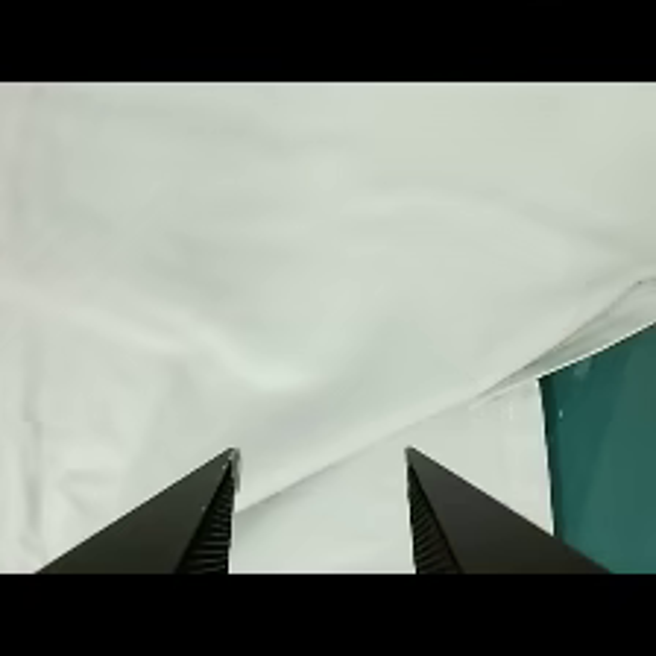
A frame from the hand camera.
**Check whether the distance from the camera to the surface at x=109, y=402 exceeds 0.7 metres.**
No.

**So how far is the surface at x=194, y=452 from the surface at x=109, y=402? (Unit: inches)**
2.1 inches.

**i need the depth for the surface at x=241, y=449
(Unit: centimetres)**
34.5 centimetres.

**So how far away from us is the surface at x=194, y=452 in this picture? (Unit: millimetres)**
355 millimetres.

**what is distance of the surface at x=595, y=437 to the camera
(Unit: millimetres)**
297 millimetres.

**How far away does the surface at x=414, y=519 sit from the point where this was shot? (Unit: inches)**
6.1 inches.

